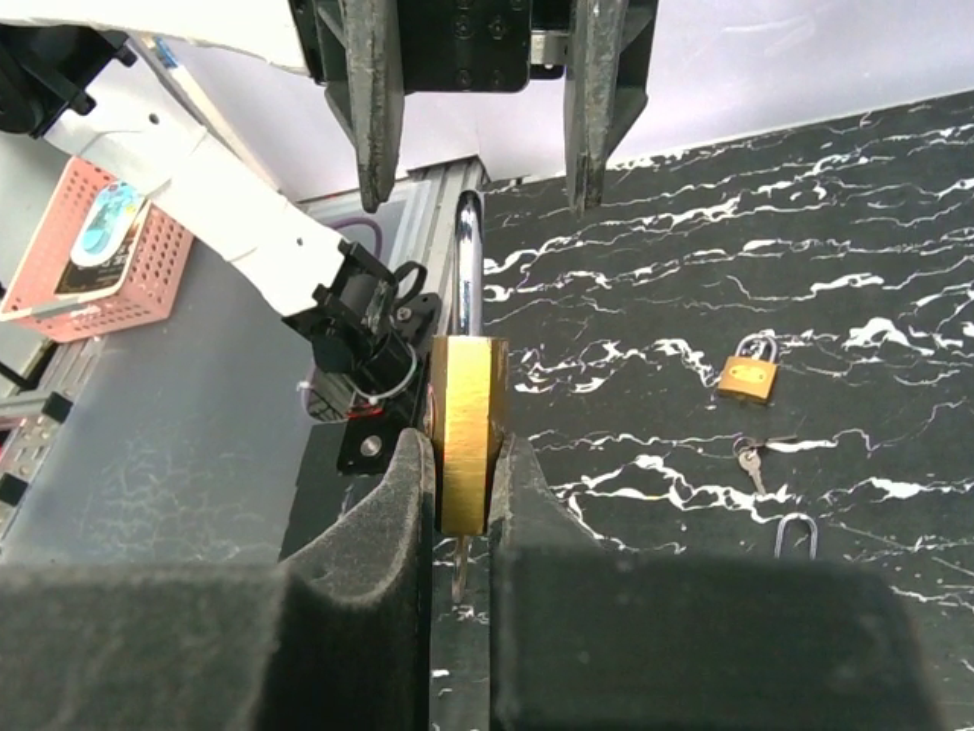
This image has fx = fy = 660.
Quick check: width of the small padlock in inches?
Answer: 1.4
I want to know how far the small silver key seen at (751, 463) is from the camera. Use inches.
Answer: 18.3
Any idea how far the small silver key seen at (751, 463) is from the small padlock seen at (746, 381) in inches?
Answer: 2.5
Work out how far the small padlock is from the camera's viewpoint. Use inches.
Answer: 19.4
